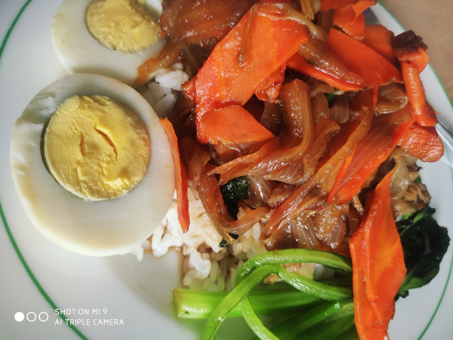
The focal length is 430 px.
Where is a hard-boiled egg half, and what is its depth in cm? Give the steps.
Pixel: (92, 165)
Edges: (62, 78), (122, 253)
Size in the image = √((122 - 62)² + (253 - 78)²) = 185 px
Physical size ≈ 4.7 cm
Distance = focal length × physical size / size in the image = 430 × 4.7 / 185 = 10.9 cm
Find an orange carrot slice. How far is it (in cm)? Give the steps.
Pixel: (382, 254)
Edges: (382, 179), (385, 324)
Size in the image = √((385 - 382)² + (324 - 179)²) = 145 px
Physical size ≈ 4.1 cm
Distance = focal length × physical size / size in the image = 430 × 4.1 / 145 = 12.2 cm
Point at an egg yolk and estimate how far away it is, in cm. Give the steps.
Pixel: (96, 147)
Edges: (52, 115), (140, 180)
Size in the image = √((140 - 52)² + (180 - 115)²) = 109 px
Physical size ≈ 2.8 cm
Distance = focal length × physical size / size in the image = 430 × 2.8 / 109 = 11.0 cm
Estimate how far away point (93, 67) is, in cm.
12.2
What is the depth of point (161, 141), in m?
0.120
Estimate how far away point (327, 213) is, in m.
0.125
